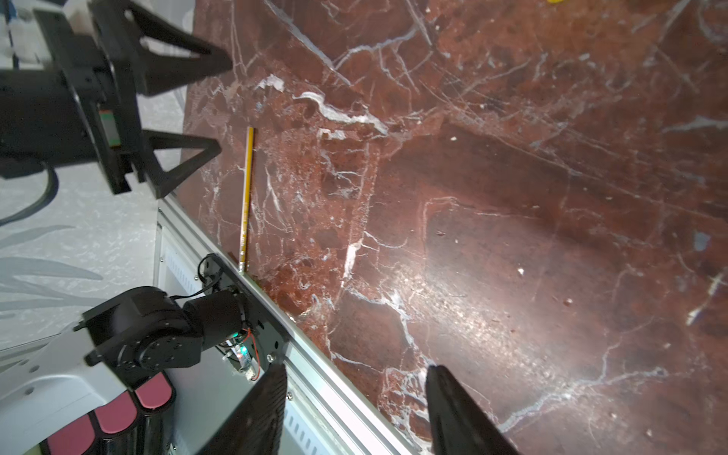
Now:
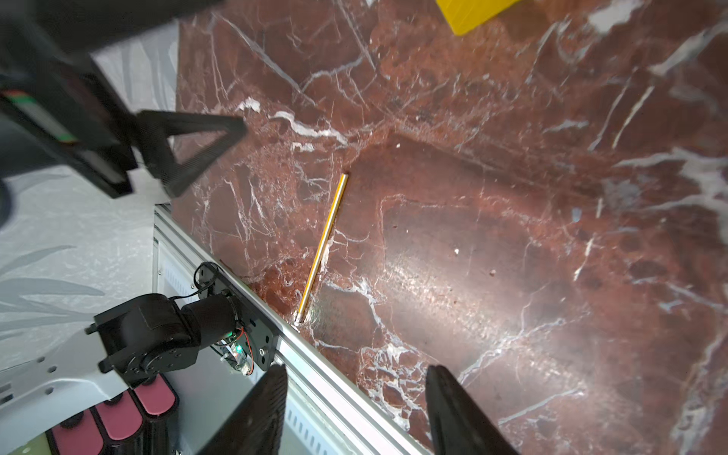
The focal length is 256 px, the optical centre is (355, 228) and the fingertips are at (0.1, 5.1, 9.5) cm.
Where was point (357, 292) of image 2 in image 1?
[386, 305]
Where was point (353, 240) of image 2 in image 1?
[387, 246]
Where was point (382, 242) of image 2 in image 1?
[423, 251]
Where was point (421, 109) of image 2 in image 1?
[488, 95]
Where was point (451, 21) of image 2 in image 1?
out of view
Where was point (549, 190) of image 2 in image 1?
[662, 207]
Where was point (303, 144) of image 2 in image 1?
[332, 131]
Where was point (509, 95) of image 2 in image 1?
[616, 82]
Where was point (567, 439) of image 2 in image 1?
out of view
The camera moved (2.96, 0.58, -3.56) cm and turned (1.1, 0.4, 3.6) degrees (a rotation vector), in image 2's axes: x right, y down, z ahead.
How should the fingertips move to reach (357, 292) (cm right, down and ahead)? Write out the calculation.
In image 1: (386, 305)
Lens distortion: small
With the camera's turn undone = (386, 305) rotated by (-1.1, -0.4, -3.6) degrees = (389, 308)
Disparity in x = 389 - 357 = 32 px
Pixels from centre = 389 - 355 = 34 px
Depth = (focal length * move right - pixels from centre * move ahead) / disparity = (256 * 2.96 - 34 * (-3.56)) / 32 = (757.76 - (-121.04)) / 32 = 878.8 / 32 = 27.5 cm
Right of the camera: about 0.2 cm
Down from the camera: about 6.4 cm
From the fingertips = (right, down, depth) - fingertips = (0.2, 6.4, 27.5) - (0.1, 5.1, 9.5) = (0.1, 1.3, 18.0) cm
Would closing now pinch that exact spot? no
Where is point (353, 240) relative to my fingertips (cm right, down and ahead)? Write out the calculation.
In image 1: (387, 246)
Lens distortion: small
With the camera's turn undone = (387, 246) rotated by (-1.1, -0.4, -3.6) degrees = (386, 249)
Disparity in x = 386 - 353 = 33 px
Pixels from centre = 386 - 355 = 31 px
Depth = (focal length * move right - pixels from centre * move ahead) / disparity = (256 * 2.96 - 31 * (-3.56)) / 33 = (757.76 - (-110.36)) / 33 = 868.12 / 33 = 26.3 cm
Right of the camera = (x - centre x) * depth / focal length = (353 - 355) * 26.3 / 256 = -0.2 cm
Down from the camera = (y - centre y) * depth / focal length = (240 - 228) * 26.3 / 256 = 1.2 cm
From the fingertips = (right, down, depth) - fingertips = (-0.2, 1.2, 26.3) - (0.1, 5.1, 9.5) = (-0.3, -3.9, 16.8) cm
Would closing now pinch that exact spot? no
